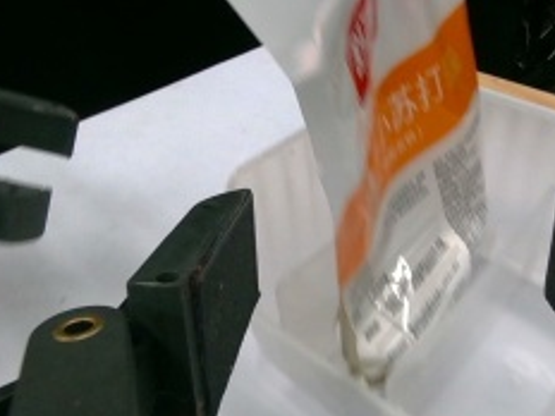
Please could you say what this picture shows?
It shows a white and orange printed packet at a pale plastic container, with dark gripper parts close to the camera.

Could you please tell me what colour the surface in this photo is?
White.

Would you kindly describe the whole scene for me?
A shiny packet with an orange band, a red mark and printed text stands upright over a pale, translucent plastic container. Dark gripper parts reach in from the left, and a bit of something dark shows at the right edge. Beneath is a white surface, with a black area in the background.

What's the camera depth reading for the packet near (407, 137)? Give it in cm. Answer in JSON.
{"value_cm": 17.3}

